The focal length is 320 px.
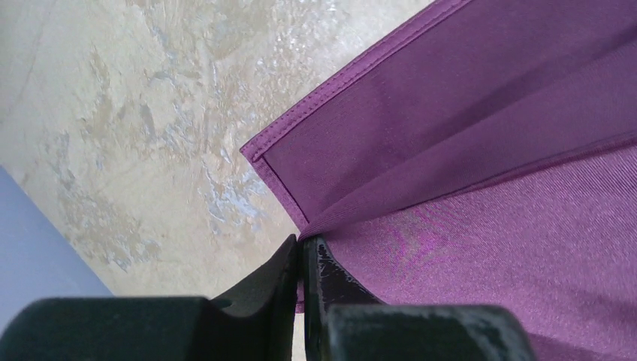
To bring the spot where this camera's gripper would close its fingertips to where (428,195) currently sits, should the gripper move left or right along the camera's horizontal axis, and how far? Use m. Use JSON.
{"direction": "right", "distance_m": 0.052}

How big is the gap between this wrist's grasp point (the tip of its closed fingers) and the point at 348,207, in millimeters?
25

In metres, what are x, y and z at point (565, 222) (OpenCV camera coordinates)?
(0.091, 0.014, 0.120)

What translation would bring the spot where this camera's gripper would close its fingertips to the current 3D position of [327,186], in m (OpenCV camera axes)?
(0.010, -0.023, 0.010)

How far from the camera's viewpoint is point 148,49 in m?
0.172

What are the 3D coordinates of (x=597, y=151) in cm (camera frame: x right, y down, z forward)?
(9.2, -1.1, 10.7)

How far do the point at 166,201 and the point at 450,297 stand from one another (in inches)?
7.24

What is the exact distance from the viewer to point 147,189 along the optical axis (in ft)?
0.726

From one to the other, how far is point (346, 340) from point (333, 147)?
12.1cm

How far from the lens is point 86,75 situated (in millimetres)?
201

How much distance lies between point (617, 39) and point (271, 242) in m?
0.170

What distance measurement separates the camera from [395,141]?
0.136 m

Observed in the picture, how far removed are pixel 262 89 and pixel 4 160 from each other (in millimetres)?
300

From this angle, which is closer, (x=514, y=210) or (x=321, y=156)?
(x=514, y=210)

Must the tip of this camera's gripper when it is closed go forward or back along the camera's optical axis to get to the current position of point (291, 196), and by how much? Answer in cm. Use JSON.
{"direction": "forward", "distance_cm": 1.9}

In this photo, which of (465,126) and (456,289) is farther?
(456,289)

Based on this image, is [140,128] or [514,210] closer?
[514,210]

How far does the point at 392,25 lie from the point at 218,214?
14.5 cm

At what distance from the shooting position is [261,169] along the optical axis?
6.49 inches

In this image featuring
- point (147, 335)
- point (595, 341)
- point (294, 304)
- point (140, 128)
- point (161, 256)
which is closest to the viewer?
point (147, 335)

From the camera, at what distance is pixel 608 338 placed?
0.427 ft

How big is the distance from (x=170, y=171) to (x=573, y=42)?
206mm

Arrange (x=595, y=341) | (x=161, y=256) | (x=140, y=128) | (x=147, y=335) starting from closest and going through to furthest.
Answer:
1. (x=147, y=335)
2. (x=595, y=341)
3. (x=140, y=128)
4. (x=161, y=256)

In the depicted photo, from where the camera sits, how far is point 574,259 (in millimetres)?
124

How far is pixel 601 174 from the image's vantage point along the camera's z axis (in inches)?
4.31

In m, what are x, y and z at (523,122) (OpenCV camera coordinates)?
(0.071, -0.022, 0.113)

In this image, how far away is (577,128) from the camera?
10.7 centimetres
